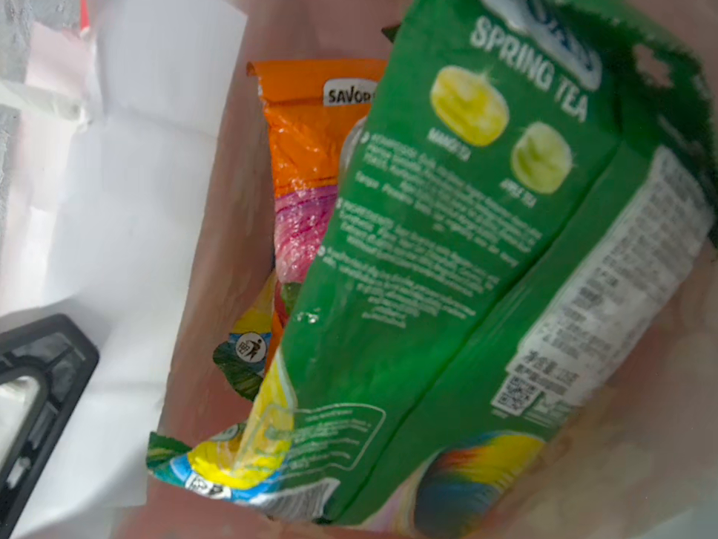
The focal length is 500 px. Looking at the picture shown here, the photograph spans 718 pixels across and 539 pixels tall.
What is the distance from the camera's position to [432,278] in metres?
0.113

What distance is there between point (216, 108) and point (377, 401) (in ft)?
0.247

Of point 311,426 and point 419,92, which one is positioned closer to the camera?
point 419,92

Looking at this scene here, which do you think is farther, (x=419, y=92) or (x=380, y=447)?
(x=380, y=447)

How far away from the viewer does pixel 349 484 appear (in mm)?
131

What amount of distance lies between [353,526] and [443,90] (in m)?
0.107

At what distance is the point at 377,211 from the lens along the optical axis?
10.4cm

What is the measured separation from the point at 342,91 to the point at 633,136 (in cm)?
6.4

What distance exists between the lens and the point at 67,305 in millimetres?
109

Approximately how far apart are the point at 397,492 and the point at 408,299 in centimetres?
5.6

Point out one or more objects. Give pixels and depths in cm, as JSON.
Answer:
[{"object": "paper bag", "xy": [167, 183], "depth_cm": 11.4}, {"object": "orange packet", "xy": [309, 113], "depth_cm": 13.5}]

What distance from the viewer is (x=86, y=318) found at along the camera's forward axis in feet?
0.367

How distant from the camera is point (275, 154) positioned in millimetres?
134

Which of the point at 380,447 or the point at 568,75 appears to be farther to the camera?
the point at 380,447

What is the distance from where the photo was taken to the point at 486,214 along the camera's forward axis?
0.363 feet

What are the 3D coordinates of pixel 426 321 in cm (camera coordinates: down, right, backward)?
(1.1, 1.3, -11.7)

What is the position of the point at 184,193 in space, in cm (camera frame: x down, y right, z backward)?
(-1.8, -4.3, -11.7)

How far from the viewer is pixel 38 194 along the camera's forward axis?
0.329ft
